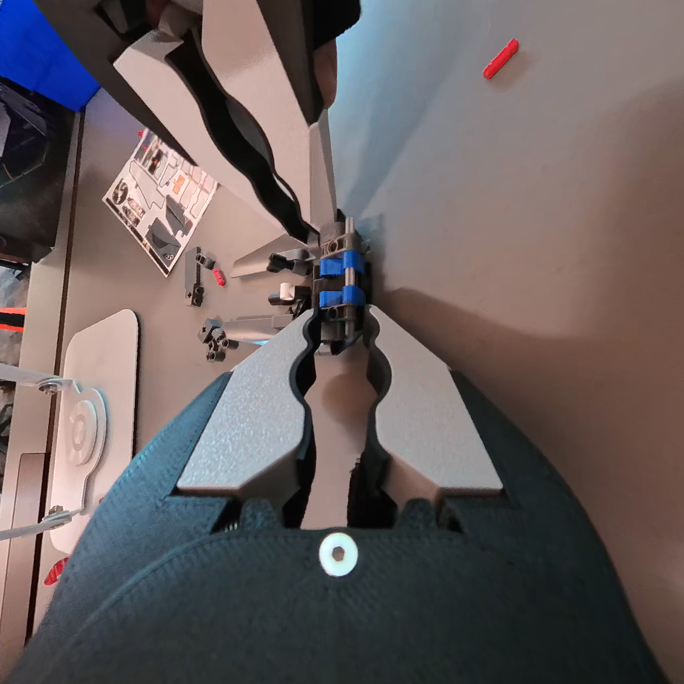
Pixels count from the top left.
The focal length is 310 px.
farther item, point 47,40 vs the blue connectors near 331,267:
Point 47,40
farther item, point 647,200 vs point 242,414:
Point 647,200
farther item, point 78,343 vs point 304,80:
Point 78,343
est. distance the blue connectors near 331,267 to point 78,343:
0.363 m
point 477,302 depth from viewpoint:
0.132 m
camera range to point 610,99:
0.116 m
